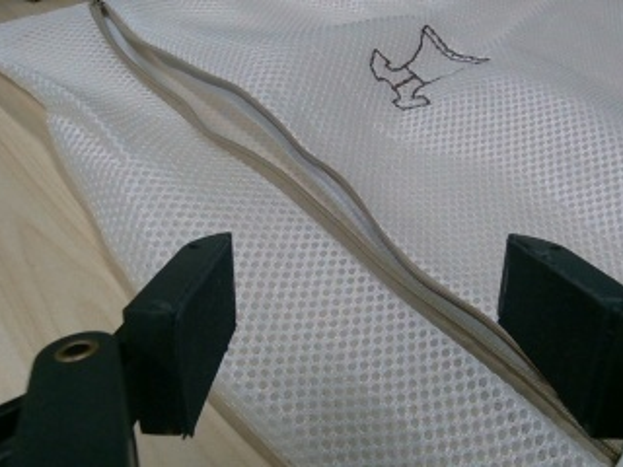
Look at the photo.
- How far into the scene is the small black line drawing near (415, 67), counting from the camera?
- 9.8 in
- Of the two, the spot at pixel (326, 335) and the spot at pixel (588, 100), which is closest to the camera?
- the spot at pixel (326, 335)
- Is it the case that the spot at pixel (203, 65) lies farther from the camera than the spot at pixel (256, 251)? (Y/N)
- Y
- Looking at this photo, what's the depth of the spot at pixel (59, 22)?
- 10.2 in
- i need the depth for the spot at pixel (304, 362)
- 5.8 in
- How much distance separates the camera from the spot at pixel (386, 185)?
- 7.8 in
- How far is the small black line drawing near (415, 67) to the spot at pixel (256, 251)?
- 6.1 in
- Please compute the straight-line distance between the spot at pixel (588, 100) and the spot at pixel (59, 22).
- 12.2 in
